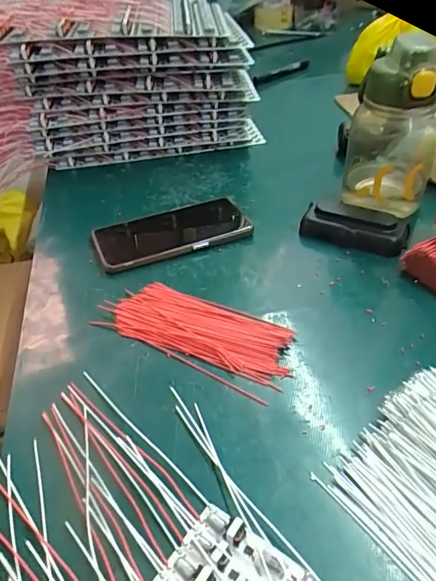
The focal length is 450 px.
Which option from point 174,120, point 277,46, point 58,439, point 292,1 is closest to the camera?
point 58,439

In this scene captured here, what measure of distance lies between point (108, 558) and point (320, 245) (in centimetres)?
33.9

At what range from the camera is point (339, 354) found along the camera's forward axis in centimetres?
36.4

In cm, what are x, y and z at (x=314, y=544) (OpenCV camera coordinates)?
(5.5, 14.6, 25.3)

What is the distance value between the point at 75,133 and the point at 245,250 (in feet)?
0.97

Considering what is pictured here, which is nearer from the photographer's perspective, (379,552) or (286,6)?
(379,552)

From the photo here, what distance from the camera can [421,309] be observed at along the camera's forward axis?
0.39 meters

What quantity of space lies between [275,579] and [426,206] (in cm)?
45.5

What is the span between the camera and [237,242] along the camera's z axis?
478 mm

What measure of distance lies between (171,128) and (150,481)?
46.8cm

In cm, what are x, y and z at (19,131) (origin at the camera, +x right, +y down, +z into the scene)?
(-25.6, -20.6, 58.8)

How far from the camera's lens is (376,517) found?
261 mm

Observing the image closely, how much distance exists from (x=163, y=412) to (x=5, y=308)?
0.54 m

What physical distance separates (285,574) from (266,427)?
0.300ft

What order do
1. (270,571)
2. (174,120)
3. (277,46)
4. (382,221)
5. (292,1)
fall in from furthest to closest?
(292,1) → (277,46) → (174,120) → (382,221) → (270,571)

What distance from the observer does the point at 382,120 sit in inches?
17.99

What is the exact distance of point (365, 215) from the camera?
1.500ft

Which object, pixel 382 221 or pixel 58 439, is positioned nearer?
pixel 58 439

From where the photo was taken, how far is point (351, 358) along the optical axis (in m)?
0.36

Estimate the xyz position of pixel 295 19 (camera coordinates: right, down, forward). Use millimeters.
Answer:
(178, -621, 1051)

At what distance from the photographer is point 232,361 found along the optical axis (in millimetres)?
354

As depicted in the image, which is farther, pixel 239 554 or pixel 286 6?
pixel 286 6

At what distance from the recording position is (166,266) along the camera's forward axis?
0.45 metres
